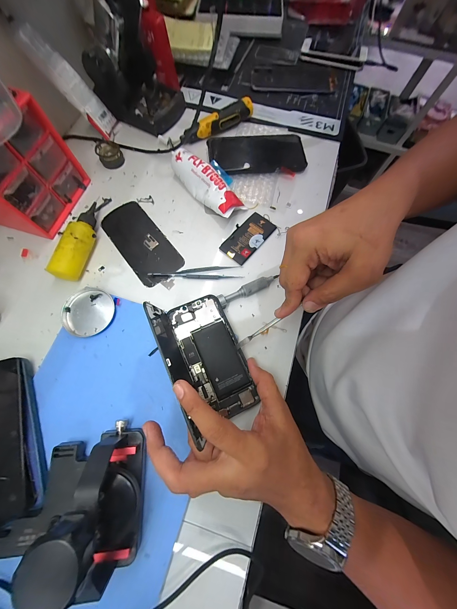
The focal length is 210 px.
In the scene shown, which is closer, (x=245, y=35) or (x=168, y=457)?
(x=168, y=457)

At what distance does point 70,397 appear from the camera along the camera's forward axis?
256 millimetres

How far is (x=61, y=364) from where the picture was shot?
0.874 feet

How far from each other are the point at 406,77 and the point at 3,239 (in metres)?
1.813

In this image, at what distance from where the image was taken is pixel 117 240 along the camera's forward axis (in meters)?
0.323

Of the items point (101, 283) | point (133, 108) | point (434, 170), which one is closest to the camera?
point (434, 170)

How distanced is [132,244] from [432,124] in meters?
1.633

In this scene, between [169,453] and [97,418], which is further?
[97,418]

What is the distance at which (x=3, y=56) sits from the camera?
0.289m

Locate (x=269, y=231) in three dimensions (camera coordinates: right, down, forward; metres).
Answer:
(0.064, -0.113, 0.330)

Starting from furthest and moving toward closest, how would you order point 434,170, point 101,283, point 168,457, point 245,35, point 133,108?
point 245,35 → point 133,108 → point 101,283 → point 434,170 → point 168,457

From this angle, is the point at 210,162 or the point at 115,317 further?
the point at 210,162

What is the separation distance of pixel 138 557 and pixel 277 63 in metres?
0.829

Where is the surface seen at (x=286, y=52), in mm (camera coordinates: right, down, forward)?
(128, -560, 474)

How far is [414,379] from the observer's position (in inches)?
8.60

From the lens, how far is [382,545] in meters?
0.194

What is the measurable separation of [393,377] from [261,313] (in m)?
0.164

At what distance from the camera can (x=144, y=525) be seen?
0.722 feet

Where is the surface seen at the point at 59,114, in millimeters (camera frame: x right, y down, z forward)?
(-298, -335, 377)

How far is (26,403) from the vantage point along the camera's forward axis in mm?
249

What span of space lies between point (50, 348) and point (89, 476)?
0.175 meters

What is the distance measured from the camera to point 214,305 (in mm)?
284

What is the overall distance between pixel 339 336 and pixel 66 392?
0.363 meters
